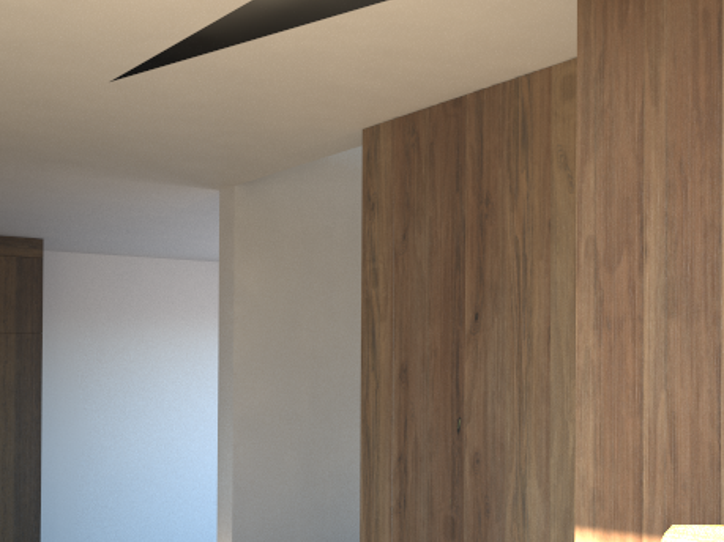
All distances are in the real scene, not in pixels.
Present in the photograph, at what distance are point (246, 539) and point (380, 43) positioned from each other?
4115 millimetres

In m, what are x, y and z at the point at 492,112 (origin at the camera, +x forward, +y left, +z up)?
(5.83, -0.54, 0.65)

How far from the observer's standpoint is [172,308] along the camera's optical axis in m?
12.9

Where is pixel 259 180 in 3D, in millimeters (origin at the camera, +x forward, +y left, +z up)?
(8664, 619, 546)

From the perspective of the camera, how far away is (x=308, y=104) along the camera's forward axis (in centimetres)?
628

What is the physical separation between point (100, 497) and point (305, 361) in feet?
14.6

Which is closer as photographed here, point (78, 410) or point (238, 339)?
point (238, 339)

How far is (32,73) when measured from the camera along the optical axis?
5801mm

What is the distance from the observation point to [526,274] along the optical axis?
18.2 feet

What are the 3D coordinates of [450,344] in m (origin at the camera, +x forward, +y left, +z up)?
(6.01, -0.38, -0.32)

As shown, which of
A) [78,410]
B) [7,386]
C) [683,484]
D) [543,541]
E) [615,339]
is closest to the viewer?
[683,484]

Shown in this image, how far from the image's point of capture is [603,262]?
3845 millimetres

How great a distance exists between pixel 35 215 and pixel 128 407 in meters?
3.00

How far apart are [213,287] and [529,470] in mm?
7921

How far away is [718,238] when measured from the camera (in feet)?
11.3

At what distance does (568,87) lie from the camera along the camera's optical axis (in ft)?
17.6

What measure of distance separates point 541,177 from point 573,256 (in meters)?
0.38

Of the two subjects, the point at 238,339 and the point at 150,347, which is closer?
the point at 238,339

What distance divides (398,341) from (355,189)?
2.59 meters

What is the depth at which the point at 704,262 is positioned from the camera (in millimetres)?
3491

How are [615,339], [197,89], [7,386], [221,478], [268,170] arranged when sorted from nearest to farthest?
[615,339]
[197,89]
[268,170]
[221,478]
[7,386]

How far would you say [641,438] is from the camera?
3.66 meters

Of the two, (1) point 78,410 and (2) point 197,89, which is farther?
(1) point 78,410
